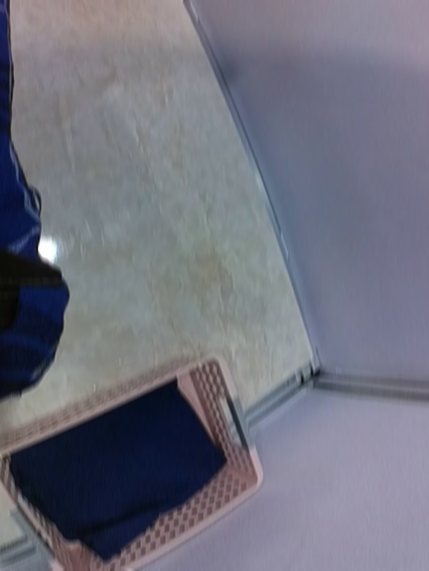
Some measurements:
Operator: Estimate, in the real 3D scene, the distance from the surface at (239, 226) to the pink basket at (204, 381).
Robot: 24.7 cm
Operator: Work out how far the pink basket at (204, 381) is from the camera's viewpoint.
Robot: 43.2 cm
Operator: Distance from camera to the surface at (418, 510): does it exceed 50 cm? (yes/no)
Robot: no
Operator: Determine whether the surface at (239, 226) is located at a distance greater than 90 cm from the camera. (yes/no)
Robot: no
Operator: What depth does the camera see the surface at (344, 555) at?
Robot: 25.2 cm
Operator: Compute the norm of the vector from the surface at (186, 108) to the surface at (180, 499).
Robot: 58.8 cm
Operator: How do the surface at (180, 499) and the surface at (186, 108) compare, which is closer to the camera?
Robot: the surface at (180, 499)
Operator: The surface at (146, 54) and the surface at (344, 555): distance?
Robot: 73.8 cm
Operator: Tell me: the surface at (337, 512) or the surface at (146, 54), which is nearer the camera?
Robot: the surface at (337, 512)
